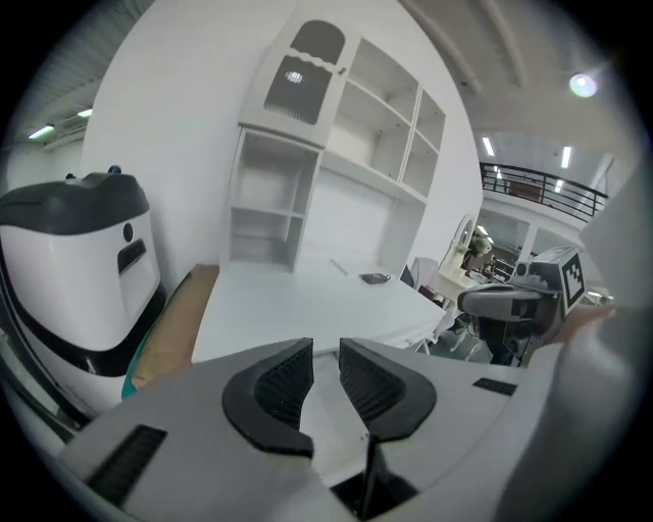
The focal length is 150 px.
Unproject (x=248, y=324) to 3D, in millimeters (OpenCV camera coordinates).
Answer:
(-194, 157, 344)

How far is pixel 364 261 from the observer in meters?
1.10

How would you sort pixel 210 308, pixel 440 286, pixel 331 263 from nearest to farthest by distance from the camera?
pixel 210 308 → pixel 331 263 → pixel 440 286

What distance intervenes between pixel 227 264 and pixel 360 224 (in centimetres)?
78.7

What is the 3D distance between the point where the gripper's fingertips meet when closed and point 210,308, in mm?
403

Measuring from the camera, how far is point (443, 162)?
41.65 inches

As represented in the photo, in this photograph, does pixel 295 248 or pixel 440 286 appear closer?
pixel 295 248

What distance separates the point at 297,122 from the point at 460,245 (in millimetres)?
2263

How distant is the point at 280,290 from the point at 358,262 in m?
0.65

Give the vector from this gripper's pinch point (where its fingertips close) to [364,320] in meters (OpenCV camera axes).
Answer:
(0.118, 0.141, 0.369)

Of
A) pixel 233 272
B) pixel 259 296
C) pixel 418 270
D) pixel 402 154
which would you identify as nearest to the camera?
pixel 259 296

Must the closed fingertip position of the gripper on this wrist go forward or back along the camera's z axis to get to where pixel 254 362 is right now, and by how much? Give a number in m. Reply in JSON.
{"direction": "back", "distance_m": 0.039}

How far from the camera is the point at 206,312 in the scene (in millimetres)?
330

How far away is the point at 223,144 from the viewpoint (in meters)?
0.51

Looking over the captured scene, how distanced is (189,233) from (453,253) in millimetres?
2619

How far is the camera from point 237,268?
22.35 inches

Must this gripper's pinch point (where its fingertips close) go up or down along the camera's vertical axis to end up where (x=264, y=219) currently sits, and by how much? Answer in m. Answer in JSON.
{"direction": "up", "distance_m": 0.264}

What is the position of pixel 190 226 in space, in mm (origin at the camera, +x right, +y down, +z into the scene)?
(-656, -169, 589)

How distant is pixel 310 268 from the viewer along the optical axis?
770 millimetres

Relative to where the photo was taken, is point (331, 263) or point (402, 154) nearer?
point (402, 154)

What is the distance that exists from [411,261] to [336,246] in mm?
883

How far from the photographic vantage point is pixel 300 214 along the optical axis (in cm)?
55.6

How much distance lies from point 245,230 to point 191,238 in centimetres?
28.2

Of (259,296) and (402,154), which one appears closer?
(259,296)

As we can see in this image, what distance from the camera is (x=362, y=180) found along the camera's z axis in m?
0.80

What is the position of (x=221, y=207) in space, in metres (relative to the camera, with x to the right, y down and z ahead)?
(-0.492, -0.256, 0.621)

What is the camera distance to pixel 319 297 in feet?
1.80
